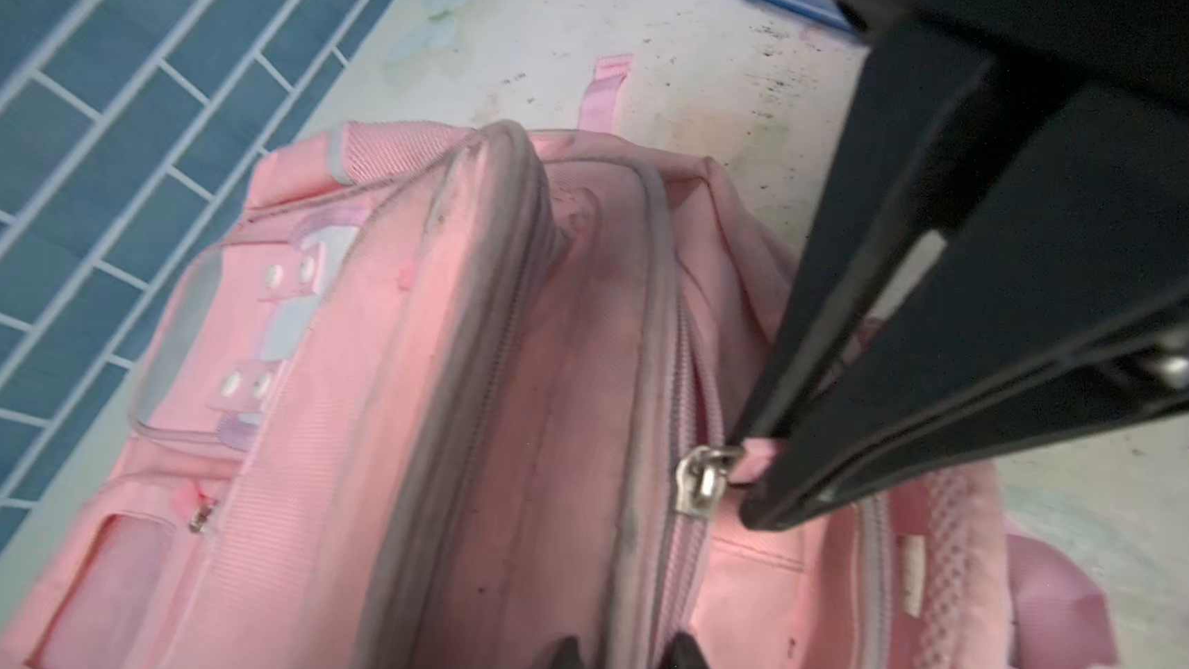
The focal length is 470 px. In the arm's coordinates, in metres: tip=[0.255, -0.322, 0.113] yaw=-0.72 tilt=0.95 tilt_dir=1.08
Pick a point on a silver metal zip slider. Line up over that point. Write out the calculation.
Silver metal zip slider: at (701, 481)
Where the gripper would land: (621, 657)
Error right in the image: about 0.020 m
Error up in the image: about 0.031 m
Image right, in the arm's axes = (cos(yaw), sin(yaw)) = (cos(-0.72), sin(-0.72)) = (0.752, -0.659)
Image up, in the arm's axes = (-sin(yaw), cos(yaw)) = (0.659, 0.752)
Move = error right * image right + error up * image up = 0.020 * (0.752, -0.659) + 0.031 * (0.659, 0.752) = (0.035, 0.010) m
Goal = tip + move = (0.255, -0.322) + (0.035, 0.010) = (0.290, -0.312) m
Length of the move = sqrt(0.035^2 + 0.010^2) = 0.036 m
Lined up before moving (within 0.02 m)? 0.036 >= 0.02, so no
